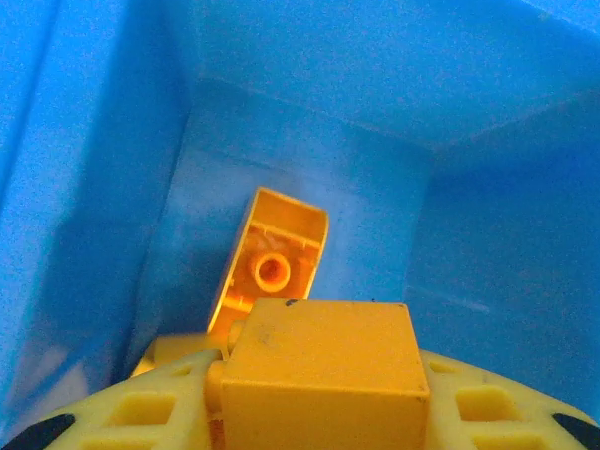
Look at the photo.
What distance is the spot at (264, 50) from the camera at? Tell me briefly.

Approximately 0.149 m.

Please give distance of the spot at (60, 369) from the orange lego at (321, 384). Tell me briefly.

Best guess: 0.066 m.

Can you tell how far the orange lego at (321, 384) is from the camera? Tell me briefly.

About 0.065 m.

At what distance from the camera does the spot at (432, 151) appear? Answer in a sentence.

It's about 0.205 m away.

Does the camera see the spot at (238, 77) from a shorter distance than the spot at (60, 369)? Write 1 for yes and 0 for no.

0

